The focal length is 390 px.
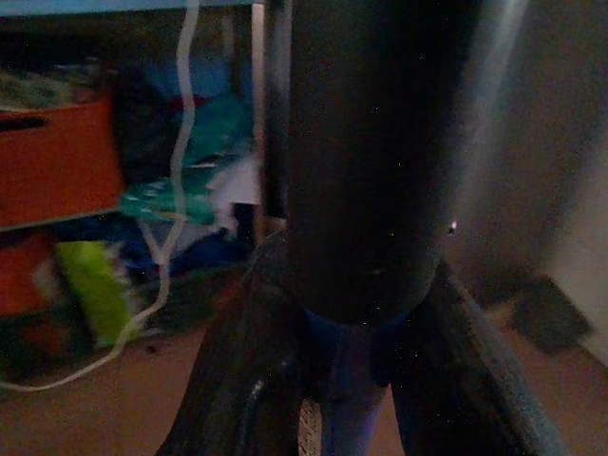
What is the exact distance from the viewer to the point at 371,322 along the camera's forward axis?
0.064 meters

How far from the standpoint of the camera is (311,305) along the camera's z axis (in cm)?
6.4

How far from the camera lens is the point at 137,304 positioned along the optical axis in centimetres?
92.5

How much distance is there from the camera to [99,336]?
3.126ft

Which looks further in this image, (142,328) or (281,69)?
(142,328)

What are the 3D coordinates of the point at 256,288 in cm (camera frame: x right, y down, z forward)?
(-0.8, 1.1, 6.6)

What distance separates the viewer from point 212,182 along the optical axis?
30.46 inches

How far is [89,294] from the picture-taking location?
88.3cm

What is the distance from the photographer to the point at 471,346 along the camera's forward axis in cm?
6.0

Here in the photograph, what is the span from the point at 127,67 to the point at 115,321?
59.8 cm

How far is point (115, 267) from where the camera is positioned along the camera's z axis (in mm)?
864

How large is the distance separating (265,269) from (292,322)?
0.011 m

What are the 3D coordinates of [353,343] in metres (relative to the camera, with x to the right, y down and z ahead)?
(0.008, 0.021, 0.067)

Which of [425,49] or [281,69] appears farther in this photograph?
[281,69]

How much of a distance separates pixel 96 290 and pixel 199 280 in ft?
0.747

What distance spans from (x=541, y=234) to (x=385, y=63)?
40.10 inches

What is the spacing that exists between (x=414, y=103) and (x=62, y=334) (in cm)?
106.2

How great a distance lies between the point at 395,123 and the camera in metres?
0.065

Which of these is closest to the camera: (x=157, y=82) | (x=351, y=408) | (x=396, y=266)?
(x=396, y=266)

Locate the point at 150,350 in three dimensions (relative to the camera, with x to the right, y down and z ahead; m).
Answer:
(-0.410, 0.337, 1.022)

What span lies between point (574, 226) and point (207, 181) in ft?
2.916

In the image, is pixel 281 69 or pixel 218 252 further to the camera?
pixel 218 252

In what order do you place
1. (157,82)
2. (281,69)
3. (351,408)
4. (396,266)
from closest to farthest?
1. (396,266)
2. (351,408)
3. (281,69)
4. (157,82)
